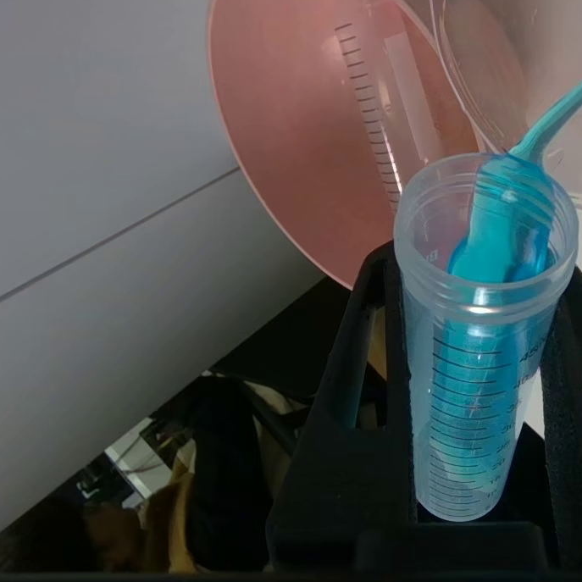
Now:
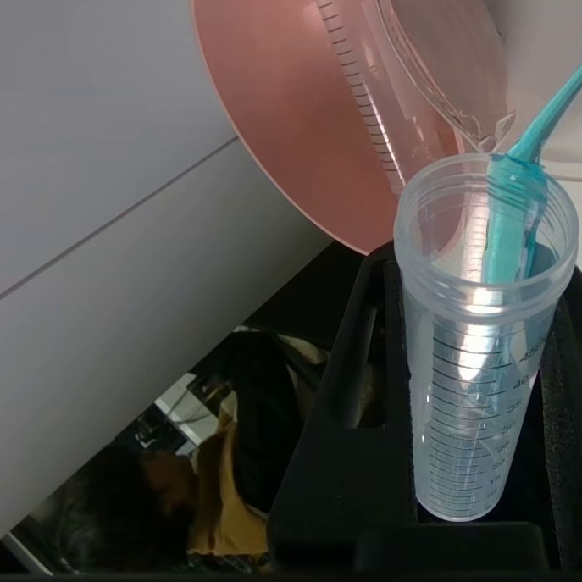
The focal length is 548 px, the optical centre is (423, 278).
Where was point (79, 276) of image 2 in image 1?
[53, 301]
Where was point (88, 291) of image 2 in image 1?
[61, 318]
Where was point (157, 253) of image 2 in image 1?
[139, 282]
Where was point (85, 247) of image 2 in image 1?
[64, 271]
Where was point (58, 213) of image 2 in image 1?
[39, 233]
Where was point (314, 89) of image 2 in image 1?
[324, 124]
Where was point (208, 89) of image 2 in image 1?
[211, 118]
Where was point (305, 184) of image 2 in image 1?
[306, 219]
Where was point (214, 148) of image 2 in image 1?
[210, 179]
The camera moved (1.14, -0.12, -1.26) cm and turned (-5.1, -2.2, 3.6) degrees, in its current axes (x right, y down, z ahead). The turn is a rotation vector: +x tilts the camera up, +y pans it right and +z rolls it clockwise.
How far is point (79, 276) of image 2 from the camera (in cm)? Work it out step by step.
In image 1: (53, 301)
Lens distortion: small
Corrected for the turn = (53, 301) rotated by (5.1, 2.2, -3.6) degrees = (84, 274)
Parallax in x = 84 − 79 = 5 px, too small to triangulate
Estimated depth ≈ 38.6 cm
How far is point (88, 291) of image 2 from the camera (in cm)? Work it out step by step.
In image 1: (61, 318)
Lens distortion: small
Corrected for the turn = (61, 318) rotated by (5.1, 2.2, -3.6) degrees = (94, 290)
Parallax in x = 94 − 88 = 6 px, too small to triangulate
Estimated depth ≈ 40.6 cm
